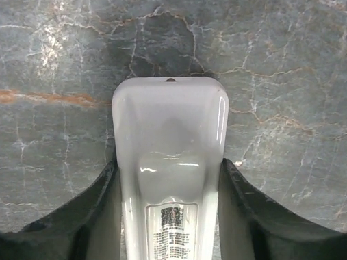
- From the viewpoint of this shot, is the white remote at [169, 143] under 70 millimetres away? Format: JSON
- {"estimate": false}
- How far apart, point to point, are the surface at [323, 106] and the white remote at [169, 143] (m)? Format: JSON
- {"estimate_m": 0.082}
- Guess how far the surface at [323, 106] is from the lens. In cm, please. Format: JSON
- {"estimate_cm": 14.7}
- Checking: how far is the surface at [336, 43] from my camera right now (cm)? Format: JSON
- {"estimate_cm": 13.2}
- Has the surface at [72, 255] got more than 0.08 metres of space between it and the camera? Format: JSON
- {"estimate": false}
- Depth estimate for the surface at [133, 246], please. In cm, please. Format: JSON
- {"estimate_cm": 15.0}
